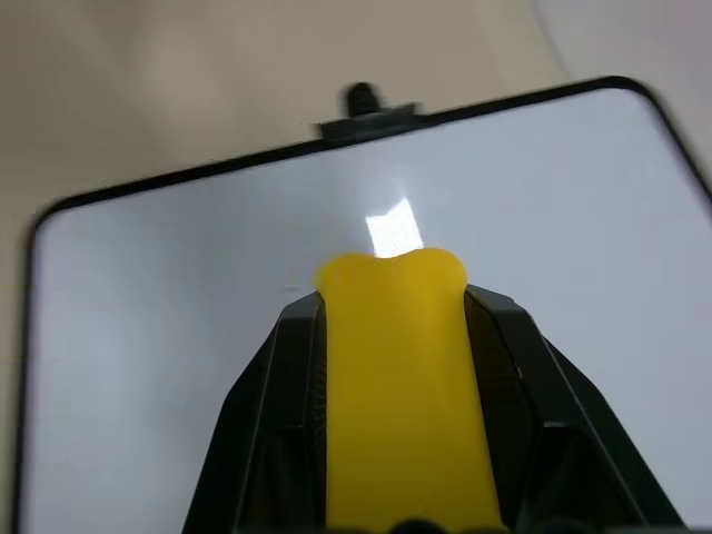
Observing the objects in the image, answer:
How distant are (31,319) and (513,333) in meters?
0.110

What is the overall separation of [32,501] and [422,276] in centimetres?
9.6

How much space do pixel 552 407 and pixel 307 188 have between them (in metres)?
0.080

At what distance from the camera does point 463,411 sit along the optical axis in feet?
0.263

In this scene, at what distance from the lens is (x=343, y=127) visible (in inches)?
4.71

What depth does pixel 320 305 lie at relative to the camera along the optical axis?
0.293 feet

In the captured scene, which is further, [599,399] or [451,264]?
[451,264]

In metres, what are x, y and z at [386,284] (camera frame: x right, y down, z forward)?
(0.008, 0.004, 0.094)

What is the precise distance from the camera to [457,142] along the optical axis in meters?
0.121

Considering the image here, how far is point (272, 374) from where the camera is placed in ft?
0.223

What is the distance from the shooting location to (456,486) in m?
0.073

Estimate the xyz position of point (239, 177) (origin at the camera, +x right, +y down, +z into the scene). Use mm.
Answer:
(-30, -24, 119)

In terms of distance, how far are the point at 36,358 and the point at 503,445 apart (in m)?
0.105

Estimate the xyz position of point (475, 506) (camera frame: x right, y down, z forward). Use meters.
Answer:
(0.021, 0.039, 0.071)

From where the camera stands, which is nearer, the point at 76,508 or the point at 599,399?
the point at 599,399

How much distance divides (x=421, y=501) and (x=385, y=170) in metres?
0.080

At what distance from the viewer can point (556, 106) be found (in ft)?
0.410

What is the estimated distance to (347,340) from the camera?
0.088m

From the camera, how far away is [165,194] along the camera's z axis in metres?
0.117

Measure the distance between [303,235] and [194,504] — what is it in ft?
0.228
